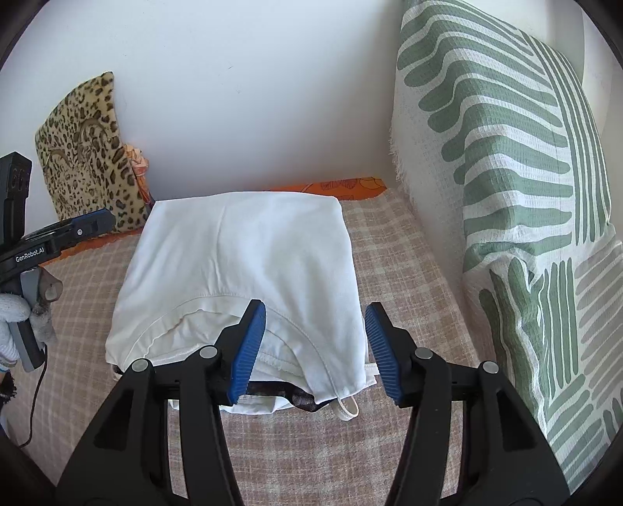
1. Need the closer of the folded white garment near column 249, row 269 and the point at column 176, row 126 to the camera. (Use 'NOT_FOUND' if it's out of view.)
That would be the folded white garment near column 249, row 269.
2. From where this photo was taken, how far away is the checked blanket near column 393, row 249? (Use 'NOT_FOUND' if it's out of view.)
I'd say 31.8 cm.
